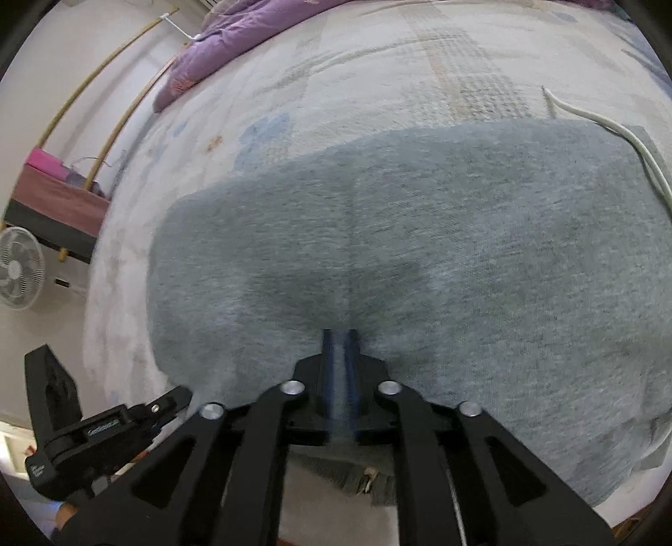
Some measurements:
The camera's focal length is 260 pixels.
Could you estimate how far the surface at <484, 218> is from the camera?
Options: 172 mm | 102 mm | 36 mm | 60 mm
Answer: 102 mm
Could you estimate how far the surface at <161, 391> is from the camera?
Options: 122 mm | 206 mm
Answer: 206 mm
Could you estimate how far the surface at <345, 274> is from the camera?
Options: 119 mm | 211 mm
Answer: 119 mm
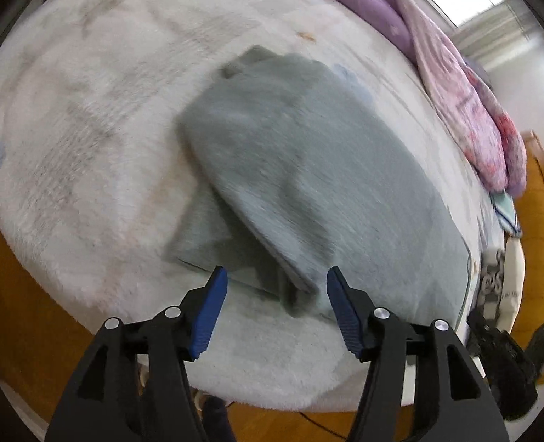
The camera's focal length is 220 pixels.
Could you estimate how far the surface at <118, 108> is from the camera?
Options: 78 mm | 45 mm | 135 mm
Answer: 135 mm
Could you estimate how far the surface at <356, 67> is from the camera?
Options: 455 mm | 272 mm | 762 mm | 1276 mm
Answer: 272 mm
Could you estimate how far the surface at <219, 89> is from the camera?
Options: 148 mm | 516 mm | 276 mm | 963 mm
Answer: 148 mm
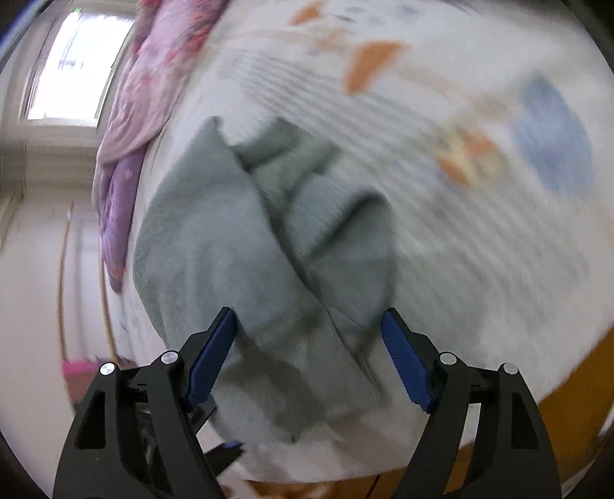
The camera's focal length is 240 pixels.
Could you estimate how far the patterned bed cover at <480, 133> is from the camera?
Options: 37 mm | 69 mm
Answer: 69 mm
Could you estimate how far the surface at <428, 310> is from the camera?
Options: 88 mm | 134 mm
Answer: 88 mm
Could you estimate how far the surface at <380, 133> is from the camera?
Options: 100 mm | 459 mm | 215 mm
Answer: 100 mm
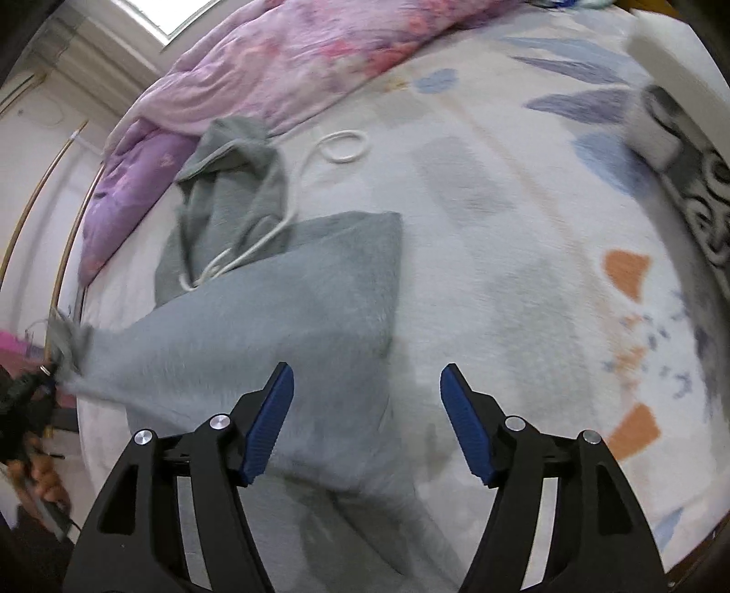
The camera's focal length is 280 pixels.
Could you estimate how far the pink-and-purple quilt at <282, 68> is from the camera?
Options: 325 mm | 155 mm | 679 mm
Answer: 325 mm
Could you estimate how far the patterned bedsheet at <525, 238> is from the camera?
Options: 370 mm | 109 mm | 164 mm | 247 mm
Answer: 164 mm
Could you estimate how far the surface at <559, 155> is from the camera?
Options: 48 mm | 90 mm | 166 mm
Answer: 166 mm
